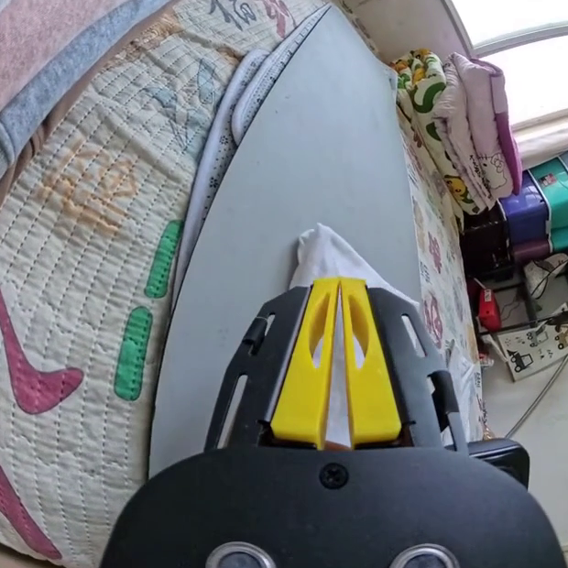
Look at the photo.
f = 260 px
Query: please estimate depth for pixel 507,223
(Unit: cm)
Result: 134.2 centimeters
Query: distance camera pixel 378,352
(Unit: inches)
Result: 3.1 inches
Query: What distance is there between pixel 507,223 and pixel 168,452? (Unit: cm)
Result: 212.8 centimeters
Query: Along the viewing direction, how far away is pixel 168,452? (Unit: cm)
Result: 13.5 centimeters
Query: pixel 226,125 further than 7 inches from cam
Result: Yes
